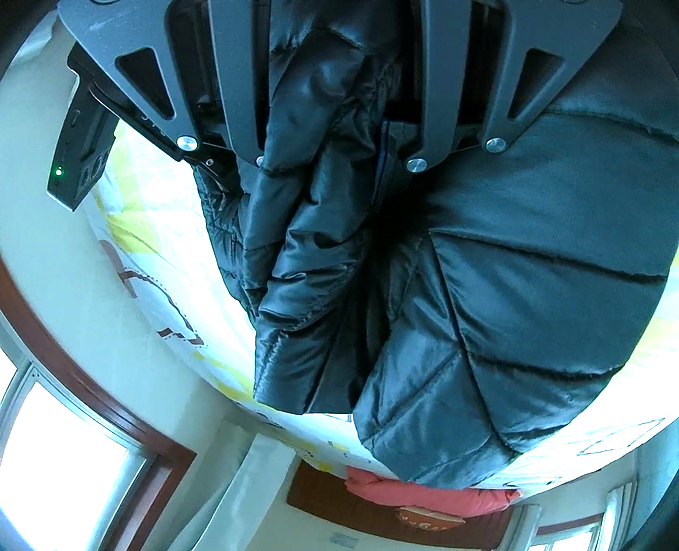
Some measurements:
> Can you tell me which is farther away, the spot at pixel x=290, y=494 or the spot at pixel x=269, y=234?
The spot at pixel x=290, y=494.
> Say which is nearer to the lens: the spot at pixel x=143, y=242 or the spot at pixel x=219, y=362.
The spot at pixel x=143, y=242.
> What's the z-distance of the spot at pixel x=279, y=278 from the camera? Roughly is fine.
Around 4 in.
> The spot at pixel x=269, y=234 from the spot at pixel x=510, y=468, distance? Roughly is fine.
Around 37 in.
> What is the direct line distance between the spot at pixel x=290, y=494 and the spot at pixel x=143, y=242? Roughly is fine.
Around 69 in.
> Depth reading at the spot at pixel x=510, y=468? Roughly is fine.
Around 20 in.
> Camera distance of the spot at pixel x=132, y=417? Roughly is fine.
Around 20 in.
